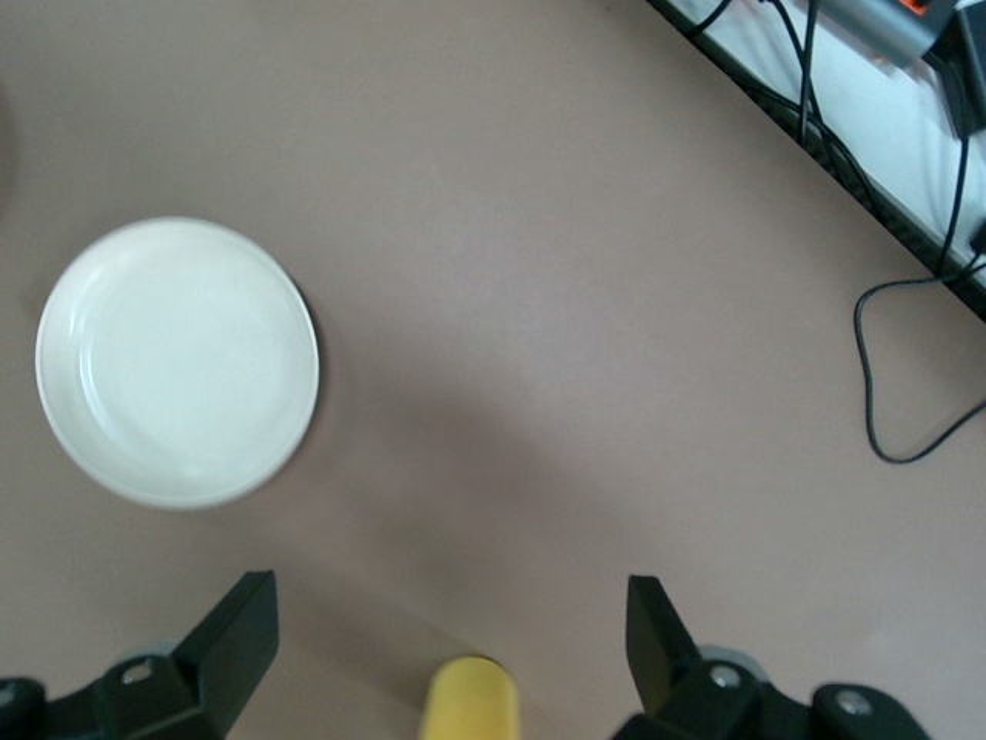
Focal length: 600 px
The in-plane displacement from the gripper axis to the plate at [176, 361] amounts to 22.0 centimeters left and 3.6 centimeters up.
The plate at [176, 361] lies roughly 35.5 centimeters from the fingertips.
